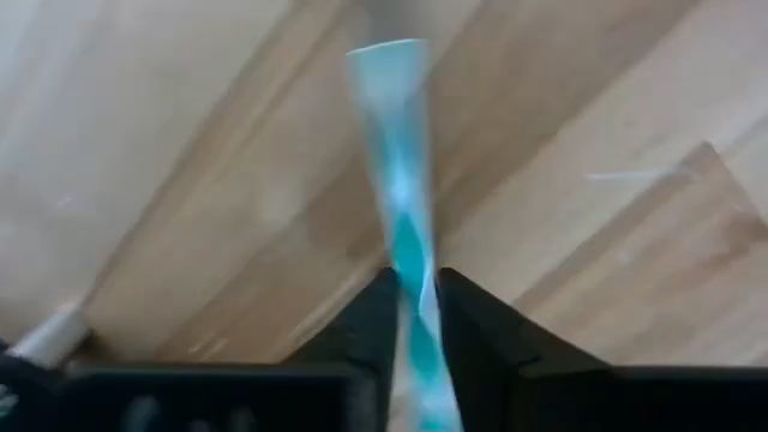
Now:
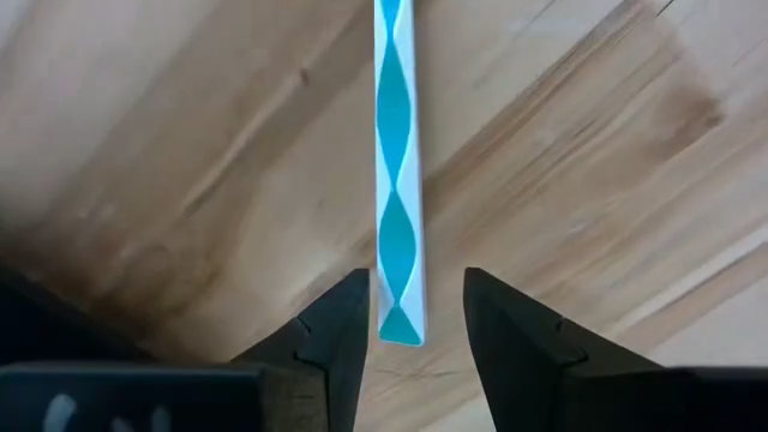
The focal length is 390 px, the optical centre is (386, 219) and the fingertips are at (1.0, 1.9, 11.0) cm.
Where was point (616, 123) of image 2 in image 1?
[682, 245]
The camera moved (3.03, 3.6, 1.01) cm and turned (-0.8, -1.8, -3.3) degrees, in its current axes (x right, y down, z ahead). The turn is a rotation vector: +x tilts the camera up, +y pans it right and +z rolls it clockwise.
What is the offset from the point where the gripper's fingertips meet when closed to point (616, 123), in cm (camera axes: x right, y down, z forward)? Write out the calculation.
Match in image 1: (682, 245)
Lens distortion: small
With the camera's turn undone = (682, 245) rotated by (0.8, 1.8, 3.3) degrees = (700, 258)
Disparity in y = 258 - 123 = 135 px
Pixels from centre = 258 - 219 = 39 px
Depth = (focal length · move down - pixels from centre · move ahead) / disparity = (390 · 3.6 - 39 · 1.01) / 135 = (1404 - 39.39) / 135 = 1364.61 / 135 = 10.1 cm
Right of the camera = (x - centre x) · depth / focal length = (616 - 386) · 10.1 / 390 = 6.0 cm
Down from the camera = (y - centre y) · depth / focal length = (123 - 219) · 10.1 / 390 = -2.5 cm
Offset = (right, down, depth) - fingertips = (6.0, -2.5, 10.1) - (1.0, 1.9, 11.0) = (5.0, -4.4, -0.9) cm
Between the fingers? no
